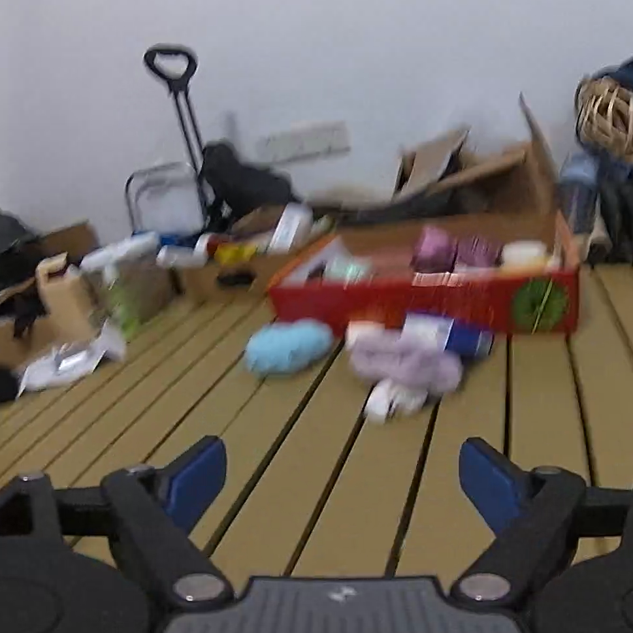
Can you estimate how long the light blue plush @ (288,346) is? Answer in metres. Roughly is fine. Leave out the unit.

0.09

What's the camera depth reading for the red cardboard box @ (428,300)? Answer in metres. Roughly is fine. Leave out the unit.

0.47

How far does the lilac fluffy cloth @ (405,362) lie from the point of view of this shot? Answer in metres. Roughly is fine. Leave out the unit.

0.39

